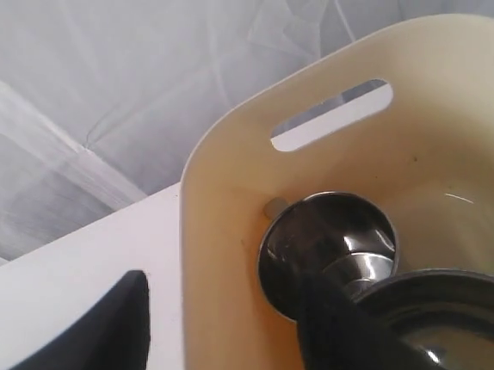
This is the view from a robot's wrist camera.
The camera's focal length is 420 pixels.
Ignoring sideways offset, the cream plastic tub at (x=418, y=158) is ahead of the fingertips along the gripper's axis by 7 in.
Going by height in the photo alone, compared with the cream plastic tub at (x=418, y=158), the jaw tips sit lower.
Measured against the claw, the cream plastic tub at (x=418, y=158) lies right.
